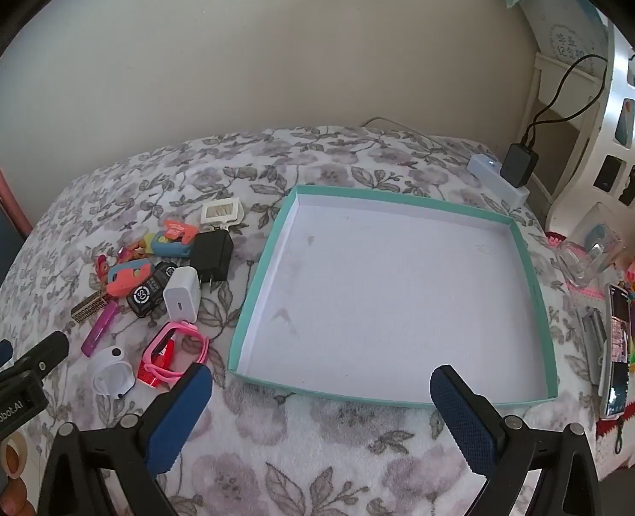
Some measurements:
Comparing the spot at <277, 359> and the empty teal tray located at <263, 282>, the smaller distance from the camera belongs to the spot at <277, 359>.
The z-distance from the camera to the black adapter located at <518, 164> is 11.8 inches.
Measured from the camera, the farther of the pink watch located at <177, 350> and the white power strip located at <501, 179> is the white power strip.
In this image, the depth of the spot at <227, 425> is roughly 7.0 inches.
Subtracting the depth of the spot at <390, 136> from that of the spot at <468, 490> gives -13.9 inches.
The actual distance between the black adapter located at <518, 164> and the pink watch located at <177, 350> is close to 20.1 inches.
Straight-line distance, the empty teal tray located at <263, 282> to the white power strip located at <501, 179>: 15.4 inches.
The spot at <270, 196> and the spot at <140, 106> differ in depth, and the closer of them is the spot at <270, 196>.
